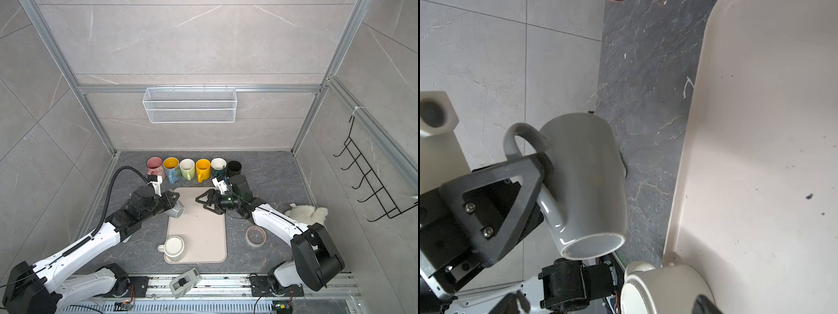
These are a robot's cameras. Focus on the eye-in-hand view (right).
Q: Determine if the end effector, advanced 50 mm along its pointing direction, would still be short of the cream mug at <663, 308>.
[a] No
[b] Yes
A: b
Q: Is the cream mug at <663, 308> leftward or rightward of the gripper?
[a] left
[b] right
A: b
